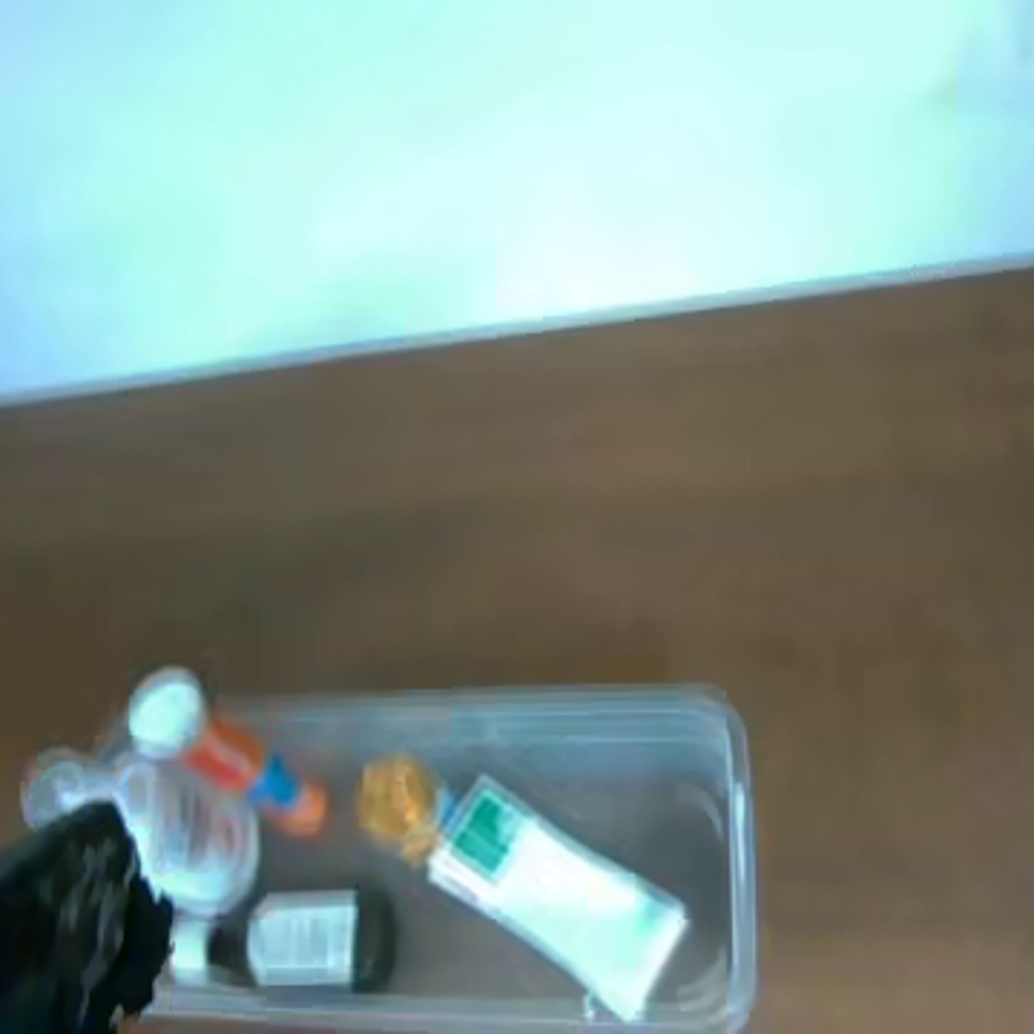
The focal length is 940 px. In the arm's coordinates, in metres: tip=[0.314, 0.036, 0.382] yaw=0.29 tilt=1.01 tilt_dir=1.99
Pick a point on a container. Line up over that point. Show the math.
Container: at (739, 753)
Where the gripper would land: below the picture
Gap right in the picture ≈ 0.003 m
Gap up in the picture ≈ 0.116 m
Picture right, in the arm's axes = (cos(yaw), sin(yaw)) = (cos(0.29), sin(0.29)) = (0.958, 0.286)
Picture up, in the arm's axes = (-sin(yaw), cos(yaw)) = (-0.286, 0.958)
Move = gap right × picture right + gap up × picture up = 0.003 × (0.958, 0.286) + 0.116 × (-0.286, 0.958) = (-0.030, 0.112) m
Goal = tip + move = (0.314, 0.036) + (-0.030, 0.112) = (0.284, 0.148) m
Length of the move = √((-0.030)² + 0.112²) = 0.116 m
Lined up before the move (within 0.02 m)? 0.116 ≥ 0.02, so no
